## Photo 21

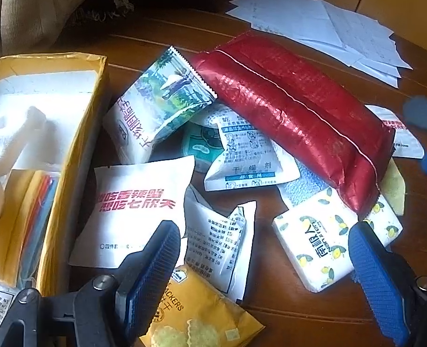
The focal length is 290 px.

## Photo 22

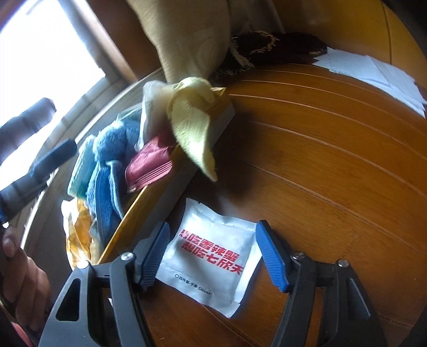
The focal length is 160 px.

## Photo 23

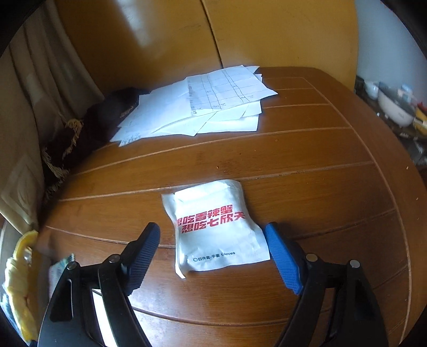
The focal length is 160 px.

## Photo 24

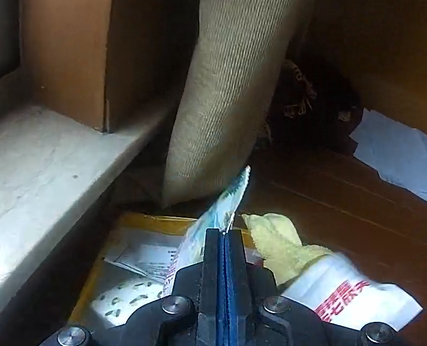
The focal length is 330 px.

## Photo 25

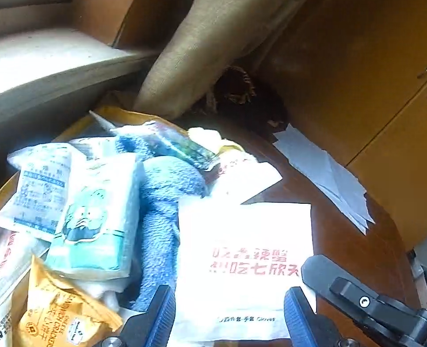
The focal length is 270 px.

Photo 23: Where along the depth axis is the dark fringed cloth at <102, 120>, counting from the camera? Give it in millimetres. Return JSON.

{"answer_mm": 334}

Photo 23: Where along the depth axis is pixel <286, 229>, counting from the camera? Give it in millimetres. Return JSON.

{"answer_mm": 124}

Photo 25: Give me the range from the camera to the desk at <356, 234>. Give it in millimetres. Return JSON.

{"answer_mm": 513}

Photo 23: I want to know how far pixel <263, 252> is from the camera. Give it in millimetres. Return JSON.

{"answer_mm": 109}

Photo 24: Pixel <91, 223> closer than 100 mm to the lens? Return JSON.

{"answer": false}

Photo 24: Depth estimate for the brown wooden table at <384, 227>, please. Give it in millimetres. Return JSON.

{"answer_mm": 386}

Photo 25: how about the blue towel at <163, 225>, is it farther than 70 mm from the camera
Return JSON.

{"answer": true}

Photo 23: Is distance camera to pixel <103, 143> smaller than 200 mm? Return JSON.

{"answer": false}

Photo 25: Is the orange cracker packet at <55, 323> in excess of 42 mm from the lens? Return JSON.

{"answer": true}

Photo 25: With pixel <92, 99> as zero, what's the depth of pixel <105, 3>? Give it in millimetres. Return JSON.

{"answer_mm": -59}

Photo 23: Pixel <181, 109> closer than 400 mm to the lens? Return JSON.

{"answer": true}

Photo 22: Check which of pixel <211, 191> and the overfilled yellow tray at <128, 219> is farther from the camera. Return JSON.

{"answer": "pixel <211, 191>"}

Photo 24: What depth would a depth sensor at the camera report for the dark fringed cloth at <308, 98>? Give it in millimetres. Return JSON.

{"answer_mm": 488}

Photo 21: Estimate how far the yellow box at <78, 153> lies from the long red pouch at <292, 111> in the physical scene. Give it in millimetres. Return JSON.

{"answer_mm": 138}

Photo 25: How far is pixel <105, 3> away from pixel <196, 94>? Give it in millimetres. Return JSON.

{"answer_mm": 186}

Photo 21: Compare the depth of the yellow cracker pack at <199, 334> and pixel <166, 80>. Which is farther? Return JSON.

{"answer": "pixel <166, 80>"}

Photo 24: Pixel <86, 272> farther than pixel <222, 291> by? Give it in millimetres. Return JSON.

{"answer_mm": 161}

